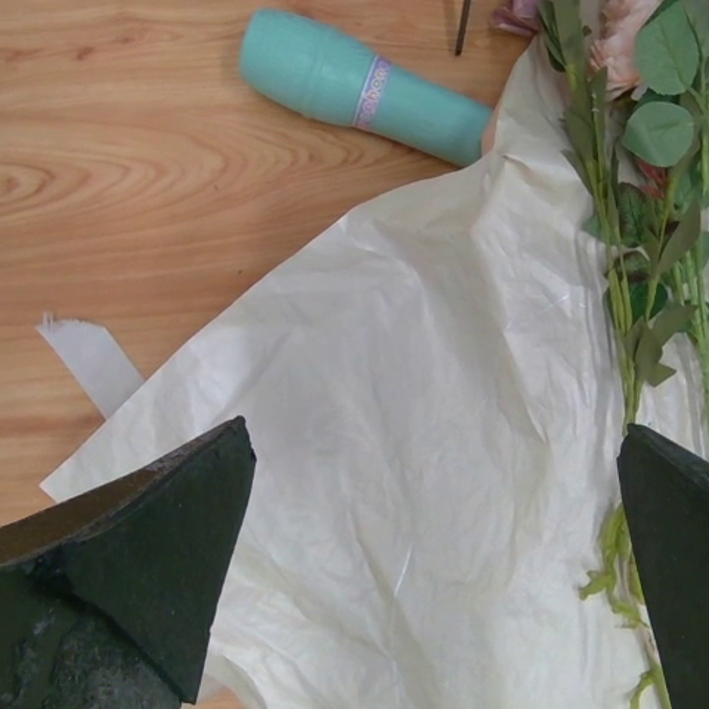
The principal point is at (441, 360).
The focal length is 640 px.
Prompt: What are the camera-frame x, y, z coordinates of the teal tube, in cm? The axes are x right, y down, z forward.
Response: (-6.5, -14.2, 30.5)

